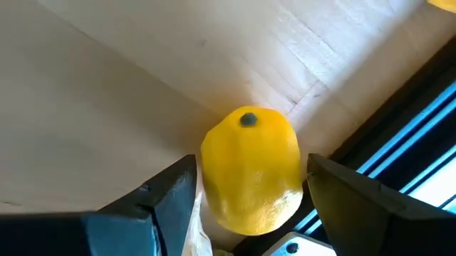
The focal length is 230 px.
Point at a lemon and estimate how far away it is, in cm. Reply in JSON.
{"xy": [252, 176], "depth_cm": 9.4}
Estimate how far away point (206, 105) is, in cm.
11.9
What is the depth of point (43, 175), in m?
0.11
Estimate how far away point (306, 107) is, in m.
0.14
